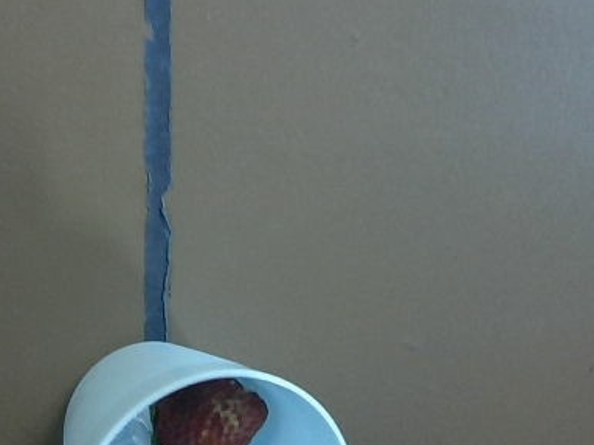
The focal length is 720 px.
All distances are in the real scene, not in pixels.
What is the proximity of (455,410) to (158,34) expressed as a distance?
19.4 cm

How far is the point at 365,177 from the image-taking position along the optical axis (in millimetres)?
286

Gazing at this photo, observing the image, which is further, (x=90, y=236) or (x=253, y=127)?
(x=253, y=127)

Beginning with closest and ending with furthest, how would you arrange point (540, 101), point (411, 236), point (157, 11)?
1. point (157, 11)
2. point (411, 236)
3. point (540, 101)

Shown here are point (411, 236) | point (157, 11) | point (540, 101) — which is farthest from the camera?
point (540, 101)

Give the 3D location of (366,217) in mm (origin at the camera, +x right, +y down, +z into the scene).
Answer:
(27, -2, 287)

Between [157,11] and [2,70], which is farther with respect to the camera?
[157,11]

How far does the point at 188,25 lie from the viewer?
25.1 centimetres

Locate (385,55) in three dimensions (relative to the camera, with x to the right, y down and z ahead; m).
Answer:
(0.035, -0.066, 0.286)

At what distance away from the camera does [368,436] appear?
29.3 centimetres

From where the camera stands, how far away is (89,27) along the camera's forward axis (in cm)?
23.6

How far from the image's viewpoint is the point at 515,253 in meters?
0.320

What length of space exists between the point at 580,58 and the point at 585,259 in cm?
9.0

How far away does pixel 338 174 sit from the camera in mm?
281

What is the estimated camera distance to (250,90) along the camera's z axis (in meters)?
0.263

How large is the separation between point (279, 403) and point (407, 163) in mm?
122

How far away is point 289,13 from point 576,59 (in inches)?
5.49

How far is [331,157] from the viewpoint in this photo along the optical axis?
0.915 feet

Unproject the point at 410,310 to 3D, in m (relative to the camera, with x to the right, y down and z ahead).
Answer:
(0.045, 0.036, 0.299)

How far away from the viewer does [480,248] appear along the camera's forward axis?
0.312 meters

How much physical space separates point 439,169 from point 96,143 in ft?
0.459

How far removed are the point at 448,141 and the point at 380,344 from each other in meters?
0.087

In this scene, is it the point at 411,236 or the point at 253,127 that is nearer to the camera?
the point at 253,127
